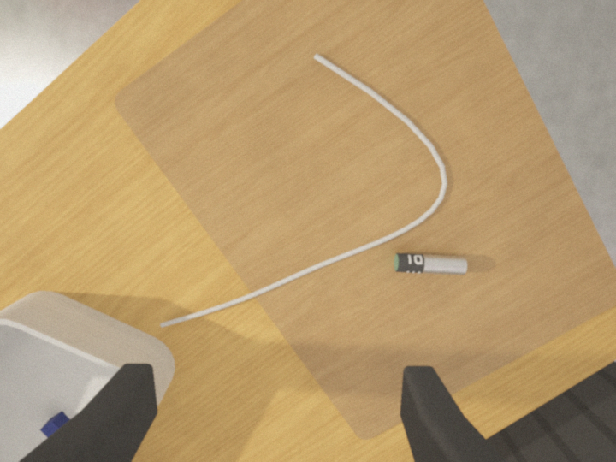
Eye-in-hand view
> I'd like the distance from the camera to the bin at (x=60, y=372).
Looks like 42.0 cm.
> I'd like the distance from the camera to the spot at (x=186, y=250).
Looks like 39.2 cm.
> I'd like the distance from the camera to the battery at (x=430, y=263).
Looks like 37.6 cm.
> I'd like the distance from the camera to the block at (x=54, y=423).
Looks like 41.5 cm.
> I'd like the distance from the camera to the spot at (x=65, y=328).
Looks like 36.3 cm.
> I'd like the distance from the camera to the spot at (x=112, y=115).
Looks like 36.2 cm.
